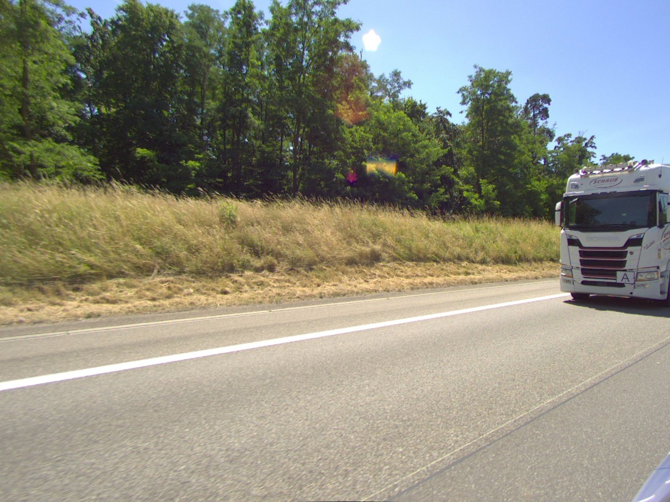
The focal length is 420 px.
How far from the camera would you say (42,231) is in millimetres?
10408

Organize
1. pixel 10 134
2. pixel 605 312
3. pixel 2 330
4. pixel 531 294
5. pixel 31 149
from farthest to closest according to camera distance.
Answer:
1. pixel 10 134
2. pixel 31 149
3. pixel 531 294
4. pixel 605 312
5. pixel 2 330

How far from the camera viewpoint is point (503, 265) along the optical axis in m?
20.6

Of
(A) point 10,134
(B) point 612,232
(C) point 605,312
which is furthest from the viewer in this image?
(A) point 10,134

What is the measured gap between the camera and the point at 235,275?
12.2 meters

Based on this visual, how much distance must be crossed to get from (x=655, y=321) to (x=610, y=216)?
566 cm

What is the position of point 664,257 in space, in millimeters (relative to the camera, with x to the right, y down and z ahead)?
(8214, 157, 10072)

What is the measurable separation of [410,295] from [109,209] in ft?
30.1

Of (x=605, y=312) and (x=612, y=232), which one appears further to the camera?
(x=612, y=232)

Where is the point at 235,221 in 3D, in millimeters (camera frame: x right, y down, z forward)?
(-3435, -984, 14470)

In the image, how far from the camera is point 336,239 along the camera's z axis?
15.5 meters

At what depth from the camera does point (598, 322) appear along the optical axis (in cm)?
805

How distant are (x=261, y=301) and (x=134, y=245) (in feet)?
12.6

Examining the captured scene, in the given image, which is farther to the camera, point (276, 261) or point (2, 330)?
point (276, 261)

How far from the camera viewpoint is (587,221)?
41.4 ft

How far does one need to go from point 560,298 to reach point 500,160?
30.0 m

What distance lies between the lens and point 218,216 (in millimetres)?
14420

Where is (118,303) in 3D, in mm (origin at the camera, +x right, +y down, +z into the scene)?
(-4895, 1146, 9614)

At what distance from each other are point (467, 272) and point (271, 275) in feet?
30.1

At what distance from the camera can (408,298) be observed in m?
11.8

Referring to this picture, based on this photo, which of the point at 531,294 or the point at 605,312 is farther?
the point at 531,294

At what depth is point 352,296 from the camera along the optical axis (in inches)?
477

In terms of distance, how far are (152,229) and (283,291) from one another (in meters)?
4.27
